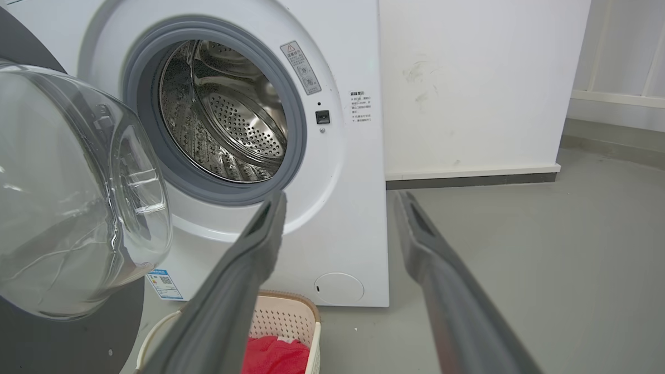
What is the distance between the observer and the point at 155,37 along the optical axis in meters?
0.43

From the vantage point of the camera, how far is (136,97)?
490mm

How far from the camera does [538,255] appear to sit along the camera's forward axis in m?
0.76

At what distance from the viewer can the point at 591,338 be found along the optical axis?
0.55 metres

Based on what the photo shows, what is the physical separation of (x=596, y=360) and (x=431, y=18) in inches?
37.86

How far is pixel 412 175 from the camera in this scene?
1106 millimetres

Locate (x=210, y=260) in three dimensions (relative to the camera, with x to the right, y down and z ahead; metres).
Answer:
(-0.283, 0.170, 0.641)

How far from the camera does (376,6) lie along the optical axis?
0.36 meters

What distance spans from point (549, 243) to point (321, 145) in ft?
2.52

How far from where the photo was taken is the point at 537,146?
100.8cm

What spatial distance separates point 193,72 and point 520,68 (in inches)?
41.02

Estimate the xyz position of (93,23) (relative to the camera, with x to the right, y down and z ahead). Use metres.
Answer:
(-0.381, -0.262, 0.421)

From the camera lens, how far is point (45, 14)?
16.47 inches

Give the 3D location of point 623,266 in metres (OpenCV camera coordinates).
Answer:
(0.764, 0.210, 0.685)

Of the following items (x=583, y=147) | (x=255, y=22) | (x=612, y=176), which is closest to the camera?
(x=255, y=22)

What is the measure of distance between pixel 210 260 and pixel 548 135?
1184 millimetres

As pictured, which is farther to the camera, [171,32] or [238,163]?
[238,163]

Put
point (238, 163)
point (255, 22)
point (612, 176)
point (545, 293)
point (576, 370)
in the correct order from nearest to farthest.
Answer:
point (255, 22) → point (576, 370) → point (545, 293) → point (238, 163) → point (612, 176)

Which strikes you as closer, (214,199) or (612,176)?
(214,199)

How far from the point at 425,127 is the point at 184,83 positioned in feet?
2.63

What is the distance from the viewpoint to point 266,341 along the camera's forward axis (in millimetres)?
577

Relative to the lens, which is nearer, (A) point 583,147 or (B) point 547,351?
(B) point 547,351

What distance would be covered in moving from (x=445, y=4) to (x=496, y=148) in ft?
1.75
